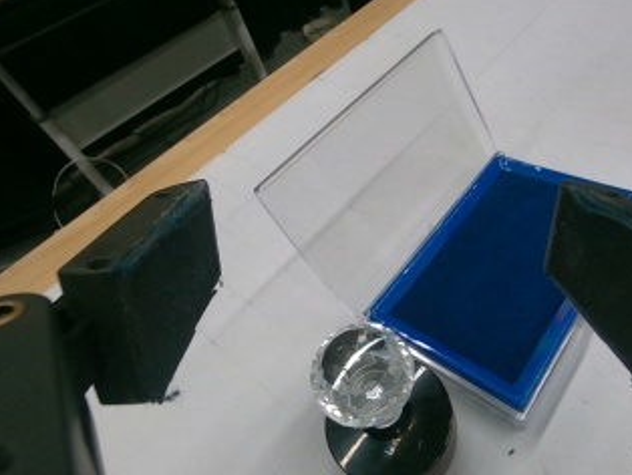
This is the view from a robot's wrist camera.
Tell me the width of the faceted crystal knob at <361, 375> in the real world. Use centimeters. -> Roughly 3.3 cm.
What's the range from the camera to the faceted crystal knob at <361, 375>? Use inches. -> Roughly 5.4 in.
